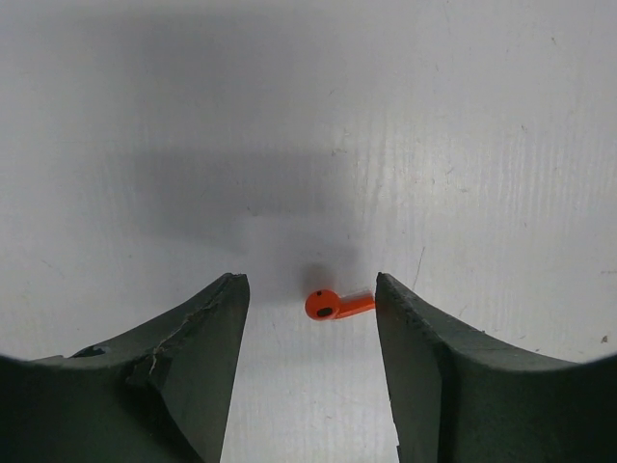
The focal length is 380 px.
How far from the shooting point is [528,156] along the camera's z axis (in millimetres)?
162

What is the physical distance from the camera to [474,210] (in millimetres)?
167

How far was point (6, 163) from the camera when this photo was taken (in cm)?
14.7

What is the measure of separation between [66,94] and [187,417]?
0.129 m

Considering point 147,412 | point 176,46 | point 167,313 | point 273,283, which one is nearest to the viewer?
point 147,412

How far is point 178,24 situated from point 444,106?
0.357 ft

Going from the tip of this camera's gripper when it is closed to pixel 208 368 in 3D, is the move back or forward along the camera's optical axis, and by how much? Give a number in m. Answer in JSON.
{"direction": "back", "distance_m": 0.050}

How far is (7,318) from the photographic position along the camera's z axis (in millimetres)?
163

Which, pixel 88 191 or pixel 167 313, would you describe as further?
pixel 88 191

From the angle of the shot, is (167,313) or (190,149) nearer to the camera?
(167,313)

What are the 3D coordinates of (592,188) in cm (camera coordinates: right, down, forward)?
(12.8, -2.1, 16.8)

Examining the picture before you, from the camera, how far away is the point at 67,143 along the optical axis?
0.147 m

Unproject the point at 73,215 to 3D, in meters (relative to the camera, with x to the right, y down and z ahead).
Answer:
(-0.097, -0.008, 0.154)

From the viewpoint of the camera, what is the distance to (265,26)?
0.143 metres

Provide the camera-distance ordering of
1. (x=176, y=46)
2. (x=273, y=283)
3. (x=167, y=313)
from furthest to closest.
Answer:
(x=273, y=283)
(x=176, y=46)
(x=167, y=313)

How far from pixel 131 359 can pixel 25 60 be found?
13.7cm

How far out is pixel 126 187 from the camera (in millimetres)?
153

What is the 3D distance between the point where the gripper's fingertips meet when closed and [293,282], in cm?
2.0

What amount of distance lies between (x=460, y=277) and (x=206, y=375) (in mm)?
124

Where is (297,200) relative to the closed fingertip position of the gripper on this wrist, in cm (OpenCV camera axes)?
(-0.5, -3.3, 1.0)

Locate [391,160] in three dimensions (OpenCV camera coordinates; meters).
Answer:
(0.035, -0.031, 0.158)

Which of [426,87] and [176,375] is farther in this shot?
[426,87]

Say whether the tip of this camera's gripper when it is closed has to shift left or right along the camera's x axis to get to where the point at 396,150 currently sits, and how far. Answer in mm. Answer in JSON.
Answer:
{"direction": "right", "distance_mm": 37}

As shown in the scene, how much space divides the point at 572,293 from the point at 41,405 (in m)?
0.209

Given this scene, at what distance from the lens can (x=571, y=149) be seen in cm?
16.3

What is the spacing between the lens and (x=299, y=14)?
0.142m

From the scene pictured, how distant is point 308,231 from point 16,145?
0.395 feet
